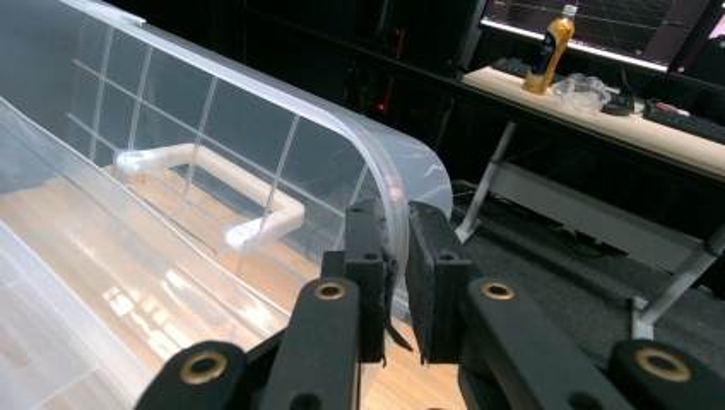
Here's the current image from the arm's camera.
Question: Depth-wise, how much farther is the spot at [667, 212] than the spot at [580, 26]? Tell me briefly.
Answer: Roughly 0.38 meters farther from the camera.

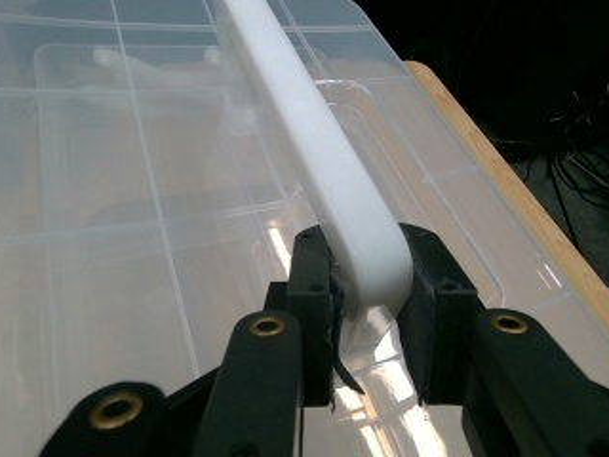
Question: Depth-wise, how much farther is the spot at [221, 238] than the spot at [442, 318]? Tell me briefly.
Answer: Roughly 0.22 meters farther from the camera.

